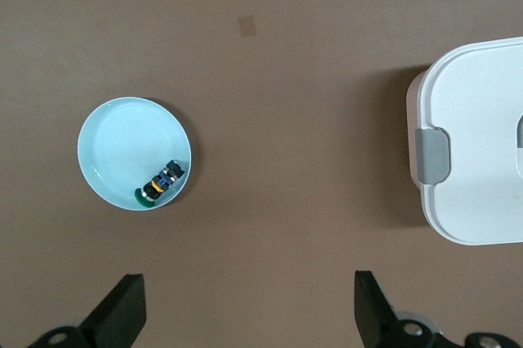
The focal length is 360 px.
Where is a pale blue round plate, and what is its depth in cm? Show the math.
Pixel: (130, 136)
Edges: (78, 153), (190, 153)
Size in pixels = 190 − 78 = 112 px
Real size ≈ 18.3 cm
Distance from the camera = focal length × real size / size in pixels = 360 × 18.3 / 112 = 58.8 cm
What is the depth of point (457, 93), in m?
0.391
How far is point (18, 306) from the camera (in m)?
0.641
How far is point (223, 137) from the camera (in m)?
0.567
